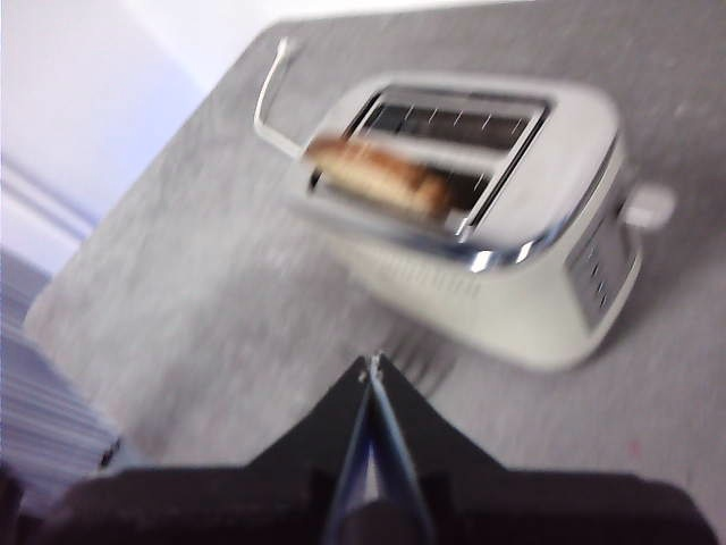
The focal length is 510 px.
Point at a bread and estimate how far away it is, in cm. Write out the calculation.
Pixel: (359, 167)
Edge pixels: (369, 198), (388, 154)
Apparent span = sqrt((388 - 369)^2 + (198 - 154)^2) = 48 px
Actual span ≈ 3.3 cm
Depth = focal length * actual span / apparent span = 510 * 3.3 / 48 = 35.1 cm
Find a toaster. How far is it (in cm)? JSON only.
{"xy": [525, 273], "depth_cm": 29.7}
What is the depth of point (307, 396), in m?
0.53
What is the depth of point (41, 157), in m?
1.33
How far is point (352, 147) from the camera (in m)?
0.38
